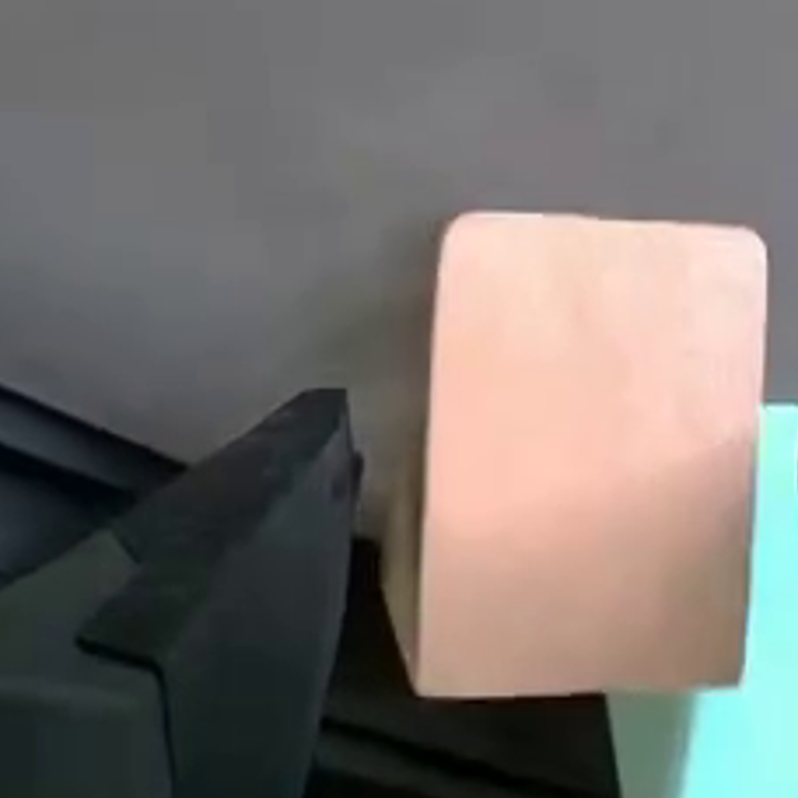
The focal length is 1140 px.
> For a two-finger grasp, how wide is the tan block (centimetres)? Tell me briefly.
roughly 2.9 cm
